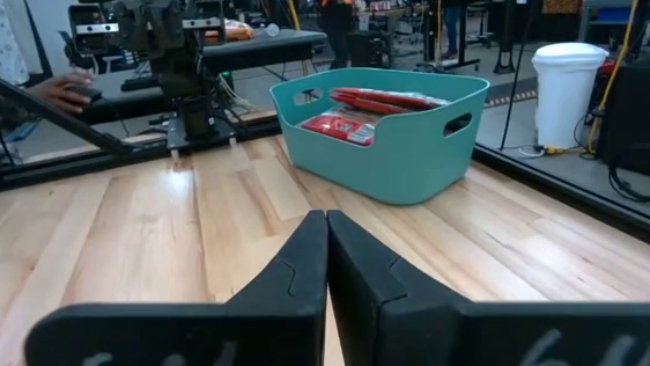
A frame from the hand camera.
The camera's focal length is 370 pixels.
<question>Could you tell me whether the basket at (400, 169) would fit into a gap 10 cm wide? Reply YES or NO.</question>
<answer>NO</answer>
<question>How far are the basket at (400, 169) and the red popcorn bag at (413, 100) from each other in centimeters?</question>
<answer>9.2 cm</answer>
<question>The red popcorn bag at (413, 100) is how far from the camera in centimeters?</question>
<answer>44.3 cm</answer>
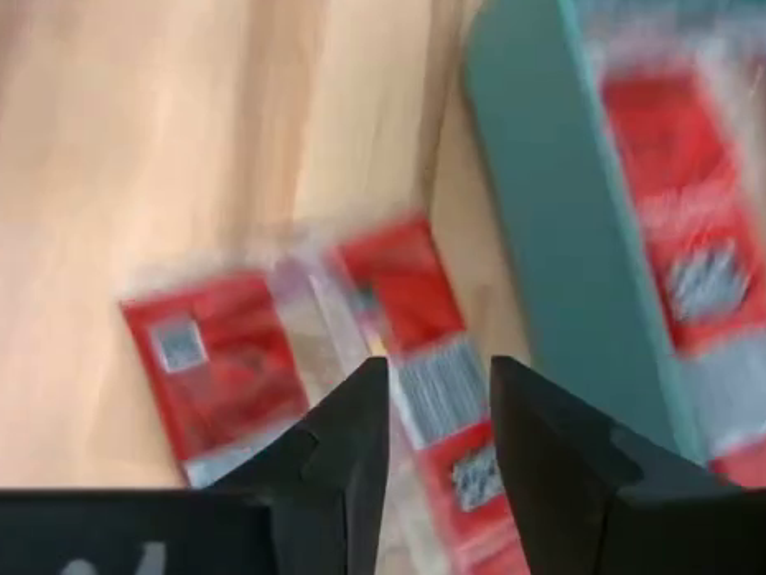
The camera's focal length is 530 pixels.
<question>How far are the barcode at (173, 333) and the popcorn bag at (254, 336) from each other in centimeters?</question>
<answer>2.5 cm</answer>
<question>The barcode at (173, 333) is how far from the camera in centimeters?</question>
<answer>16.7 cm</answer>
